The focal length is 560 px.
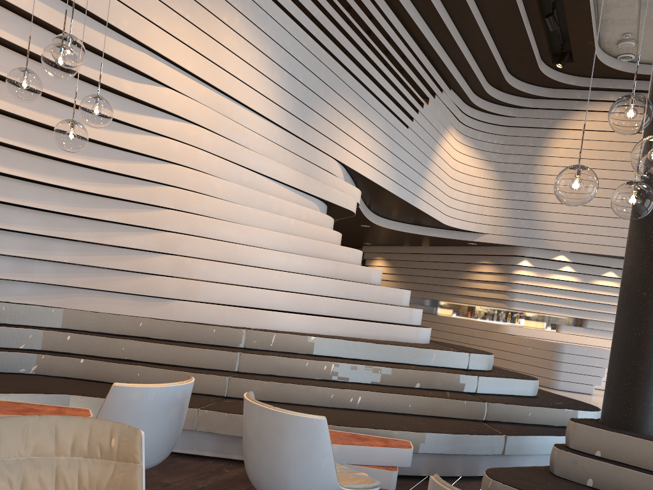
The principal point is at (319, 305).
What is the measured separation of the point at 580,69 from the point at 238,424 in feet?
32.0

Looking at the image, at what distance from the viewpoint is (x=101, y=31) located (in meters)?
3.75

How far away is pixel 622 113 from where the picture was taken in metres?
2.33

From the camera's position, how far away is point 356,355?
16.5 ft

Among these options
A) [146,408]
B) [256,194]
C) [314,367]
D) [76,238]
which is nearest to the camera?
[146,408]

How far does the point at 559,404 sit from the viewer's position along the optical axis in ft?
17.2

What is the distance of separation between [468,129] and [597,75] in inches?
96.9

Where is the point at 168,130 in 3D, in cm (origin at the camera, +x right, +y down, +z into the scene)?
(-118, -137, 440)

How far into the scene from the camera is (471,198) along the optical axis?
36.7ft

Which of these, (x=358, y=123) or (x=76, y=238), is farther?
(x=358, y=123)

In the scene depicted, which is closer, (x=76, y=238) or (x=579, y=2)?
(x=76, y=238)

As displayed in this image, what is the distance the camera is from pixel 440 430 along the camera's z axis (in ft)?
14.1

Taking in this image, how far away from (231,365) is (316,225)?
196cm

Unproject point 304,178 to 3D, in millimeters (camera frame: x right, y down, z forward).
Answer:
(-166, -1366, 6025)

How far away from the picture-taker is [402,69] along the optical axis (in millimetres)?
8245

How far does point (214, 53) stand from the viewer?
15.2 ft

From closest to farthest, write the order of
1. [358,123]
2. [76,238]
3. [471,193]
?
[76,238] → [358,123] → [471,193]

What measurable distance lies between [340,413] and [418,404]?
716mm

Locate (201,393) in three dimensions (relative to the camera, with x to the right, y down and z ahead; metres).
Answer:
(-0.92, 0.68, 4.40)

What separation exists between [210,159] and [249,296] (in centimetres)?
121

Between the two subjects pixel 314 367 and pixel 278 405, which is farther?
pixel 314 367

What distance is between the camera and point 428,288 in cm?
1374

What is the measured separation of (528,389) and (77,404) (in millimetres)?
3991
